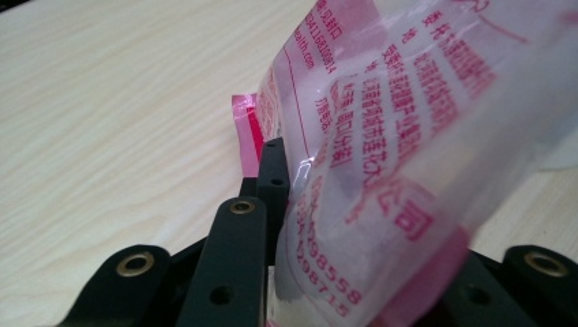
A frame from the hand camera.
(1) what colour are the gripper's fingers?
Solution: they're black.
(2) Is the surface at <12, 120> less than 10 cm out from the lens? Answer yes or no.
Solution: no
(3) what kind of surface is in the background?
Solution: it's a pale, light wood-grain surface, like a tabletop.
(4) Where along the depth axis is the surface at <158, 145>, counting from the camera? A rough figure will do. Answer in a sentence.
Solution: The range from the camera to the surface at <158, 145> is 20 cm.
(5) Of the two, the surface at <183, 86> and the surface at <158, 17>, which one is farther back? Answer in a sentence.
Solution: In this photo, of the surface at <183, 86> and the surface at <158, 17>, the more distant one is the surface at <158, 17>.
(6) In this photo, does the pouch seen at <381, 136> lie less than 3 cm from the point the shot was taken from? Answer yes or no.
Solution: no
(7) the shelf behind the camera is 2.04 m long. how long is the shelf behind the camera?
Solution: the shelf is 2.04 m long.
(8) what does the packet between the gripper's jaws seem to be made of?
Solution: it looks like thin, crinkly plastic.
